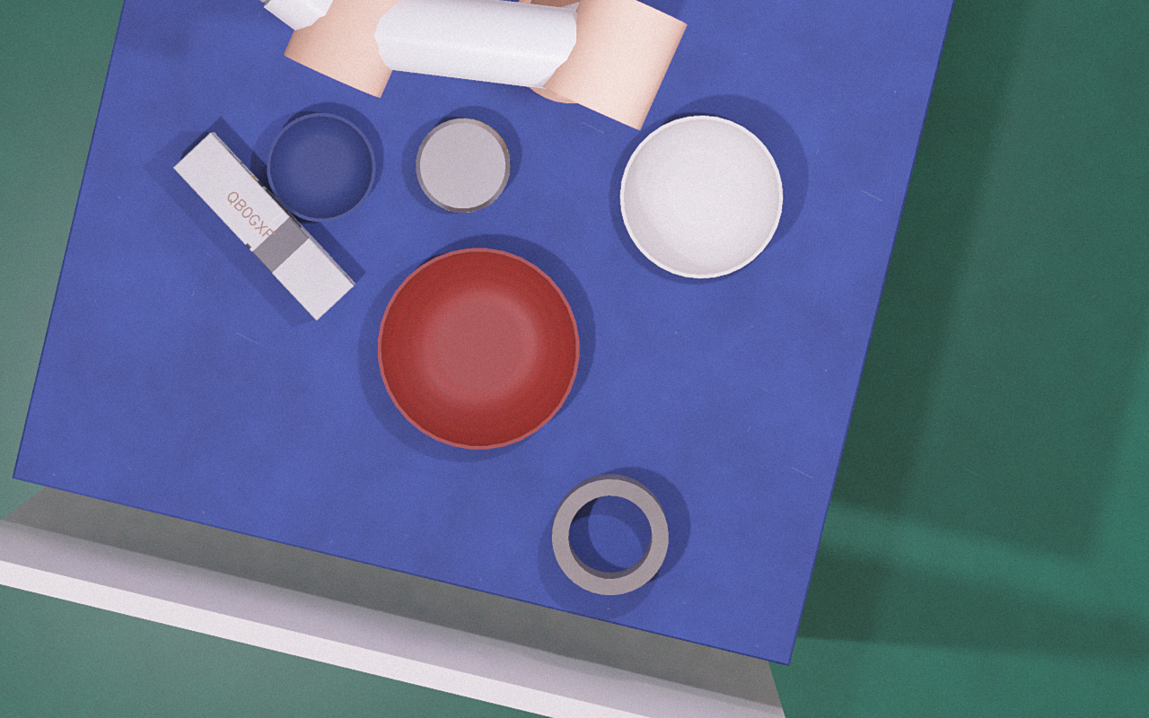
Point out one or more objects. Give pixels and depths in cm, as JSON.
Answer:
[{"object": "bowl", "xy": [701, 197], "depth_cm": 365.8}]

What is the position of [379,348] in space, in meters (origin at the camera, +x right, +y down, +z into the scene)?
(-0.176, -0.009, 3.634)

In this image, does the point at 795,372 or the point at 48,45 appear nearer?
the point at 795,372

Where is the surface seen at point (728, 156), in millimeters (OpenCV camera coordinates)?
(140, -184, 3651)

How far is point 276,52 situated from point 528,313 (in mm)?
329

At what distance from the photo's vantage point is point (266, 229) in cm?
362.5

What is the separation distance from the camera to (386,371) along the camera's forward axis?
3639 mm

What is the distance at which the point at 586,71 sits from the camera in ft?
10.822

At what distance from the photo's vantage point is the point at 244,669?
4426mm

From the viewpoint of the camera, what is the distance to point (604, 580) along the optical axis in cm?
363.9

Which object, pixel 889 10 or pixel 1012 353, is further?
pixel 1012 353

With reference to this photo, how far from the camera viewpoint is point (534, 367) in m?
3.667

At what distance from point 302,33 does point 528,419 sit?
0.477 meters

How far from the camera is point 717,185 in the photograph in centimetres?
365.7

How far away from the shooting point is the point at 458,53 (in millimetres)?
3334

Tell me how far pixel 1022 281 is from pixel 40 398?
1218 millimetres

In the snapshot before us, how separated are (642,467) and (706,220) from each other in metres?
0.233
